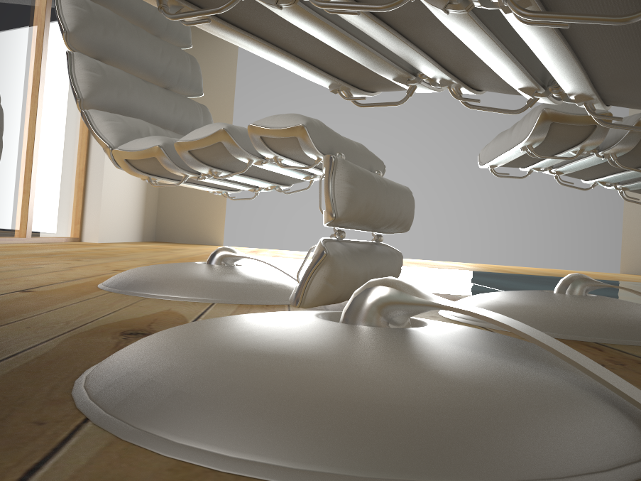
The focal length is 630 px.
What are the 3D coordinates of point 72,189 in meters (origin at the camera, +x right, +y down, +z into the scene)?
(-1.79, -0.37, 4.59)

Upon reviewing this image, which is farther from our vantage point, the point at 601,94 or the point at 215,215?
the point at 215,215

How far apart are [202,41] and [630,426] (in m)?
7.03

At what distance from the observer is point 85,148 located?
15.6ft

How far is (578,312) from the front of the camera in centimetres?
116

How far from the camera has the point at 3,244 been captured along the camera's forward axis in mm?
3431

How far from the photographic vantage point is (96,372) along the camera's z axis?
1.82 ft

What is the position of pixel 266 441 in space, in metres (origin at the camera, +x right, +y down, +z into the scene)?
(-0.03, 0.12, 0.40)

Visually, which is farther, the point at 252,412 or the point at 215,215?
the point at 215,215

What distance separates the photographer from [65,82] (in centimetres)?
427

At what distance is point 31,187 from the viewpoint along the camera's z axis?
150 inches

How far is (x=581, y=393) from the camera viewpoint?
0.49 metres

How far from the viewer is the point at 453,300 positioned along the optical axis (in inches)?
69.6

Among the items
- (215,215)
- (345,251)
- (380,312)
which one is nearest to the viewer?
(380,312)

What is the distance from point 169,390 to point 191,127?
137 centimetres

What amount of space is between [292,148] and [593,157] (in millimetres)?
599

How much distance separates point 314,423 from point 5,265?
5.82 ft

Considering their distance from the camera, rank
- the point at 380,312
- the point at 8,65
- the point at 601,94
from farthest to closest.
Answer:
the point at 8,65, the point at 601,94, the point at 380,312

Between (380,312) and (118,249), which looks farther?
(118,249)

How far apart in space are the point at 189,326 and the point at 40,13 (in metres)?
3.77

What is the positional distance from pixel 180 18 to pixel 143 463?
1.20 ft

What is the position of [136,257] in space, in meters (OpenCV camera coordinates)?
(-0.86, 0.08, 2.96)

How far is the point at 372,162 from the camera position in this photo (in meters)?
1.57
